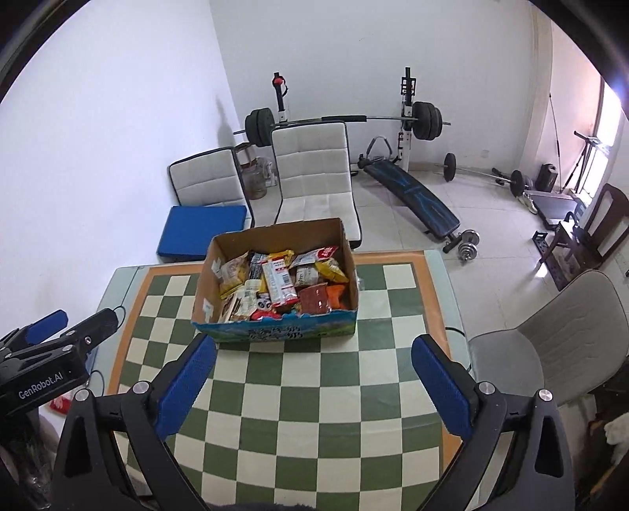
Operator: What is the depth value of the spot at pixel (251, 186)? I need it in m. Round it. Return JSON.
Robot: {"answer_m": 2.0}
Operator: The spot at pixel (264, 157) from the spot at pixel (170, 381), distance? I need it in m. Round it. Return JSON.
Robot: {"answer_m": 2.2}
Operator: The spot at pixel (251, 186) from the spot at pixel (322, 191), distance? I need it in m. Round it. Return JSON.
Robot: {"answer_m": 1.0}
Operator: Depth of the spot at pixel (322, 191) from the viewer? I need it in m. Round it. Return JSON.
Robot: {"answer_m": 1.3}
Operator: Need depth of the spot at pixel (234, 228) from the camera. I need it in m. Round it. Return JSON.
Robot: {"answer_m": 1.1}
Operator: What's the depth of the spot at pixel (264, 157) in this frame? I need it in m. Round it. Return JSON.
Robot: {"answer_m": 2.0}
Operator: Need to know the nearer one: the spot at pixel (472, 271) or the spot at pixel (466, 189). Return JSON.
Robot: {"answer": "spot at pixel (472, 271)"}
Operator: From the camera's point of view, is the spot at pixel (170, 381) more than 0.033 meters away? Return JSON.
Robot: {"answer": true}
